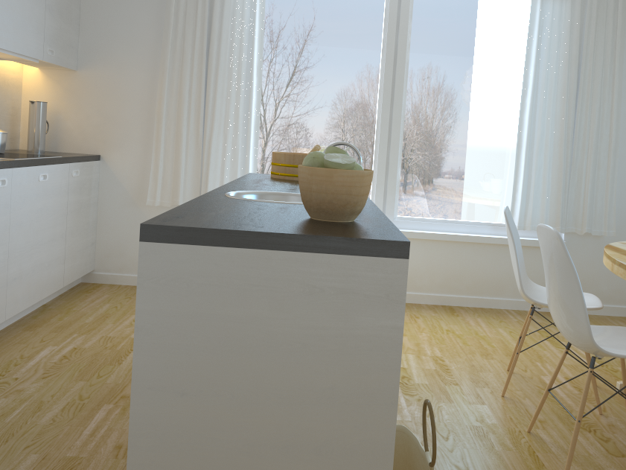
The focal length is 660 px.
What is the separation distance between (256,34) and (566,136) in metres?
2.38

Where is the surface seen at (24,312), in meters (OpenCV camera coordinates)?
(-1.72, 0.45, 4.04)

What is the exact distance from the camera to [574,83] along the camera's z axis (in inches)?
184

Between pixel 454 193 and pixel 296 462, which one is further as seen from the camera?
pixel 454 193

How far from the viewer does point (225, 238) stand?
1.47m

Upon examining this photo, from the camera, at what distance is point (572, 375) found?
3.60 metres

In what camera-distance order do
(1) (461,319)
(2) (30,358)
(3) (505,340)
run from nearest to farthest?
(2) (30,358), (3) (505,340), (1) (461,319)

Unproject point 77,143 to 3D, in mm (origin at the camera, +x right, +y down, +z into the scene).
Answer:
(-1724, -673, 4847)

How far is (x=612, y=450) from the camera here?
271 cm

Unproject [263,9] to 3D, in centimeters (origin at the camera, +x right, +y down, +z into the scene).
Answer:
(-36, -164, 468)

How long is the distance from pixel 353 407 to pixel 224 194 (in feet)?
3.39

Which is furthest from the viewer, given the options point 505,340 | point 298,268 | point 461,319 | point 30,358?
point 461,319

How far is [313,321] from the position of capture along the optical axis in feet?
4.92

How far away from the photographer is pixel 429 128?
16.1 feet

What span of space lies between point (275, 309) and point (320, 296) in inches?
4.1

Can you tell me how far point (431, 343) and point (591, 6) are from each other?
2.73m

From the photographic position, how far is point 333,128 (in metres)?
4.91

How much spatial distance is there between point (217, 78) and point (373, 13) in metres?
1.26

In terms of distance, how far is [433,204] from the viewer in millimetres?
4993

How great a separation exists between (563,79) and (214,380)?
4036 mm

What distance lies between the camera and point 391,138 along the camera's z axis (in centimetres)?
490

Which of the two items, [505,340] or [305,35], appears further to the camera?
[305,35]

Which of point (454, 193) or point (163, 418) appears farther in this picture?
point (454, 193)
